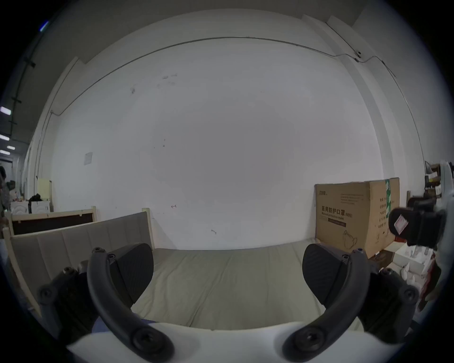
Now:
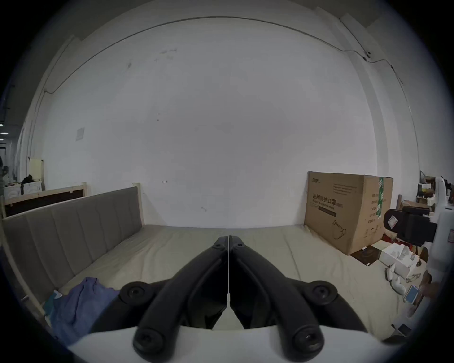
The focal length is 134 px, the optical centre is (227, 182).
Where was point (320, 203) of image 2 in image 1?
[329, 215]
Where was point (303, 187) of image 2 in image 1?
[311, 201]
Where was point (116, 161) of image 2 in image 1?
[124, 186]
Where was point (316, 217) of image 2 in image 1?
[327, 229]
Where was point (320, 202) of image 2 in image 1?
[329, 214]
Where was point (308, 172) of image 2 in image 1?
[315, 185]
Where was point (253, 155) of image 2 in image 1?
[258, 174]
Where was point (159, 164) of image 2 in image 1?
[167, 190]
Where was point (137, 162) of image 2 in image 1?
[145, 187]
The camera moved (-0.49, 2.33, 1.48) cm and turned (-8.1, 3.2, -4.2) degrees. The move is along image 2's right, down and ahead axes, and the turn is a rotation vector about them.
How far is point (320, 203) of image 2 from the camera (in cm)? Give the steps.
Match in image 1: (329, 215)
Lens distortion: too large to triangulate
Depth by eye: about 90.9 cm
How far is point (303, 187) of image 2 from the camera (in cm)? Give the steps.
Match in image 1: (311, 201)
Lens distortion: too large to triangulate
Depth by eye: about 109.4 cm
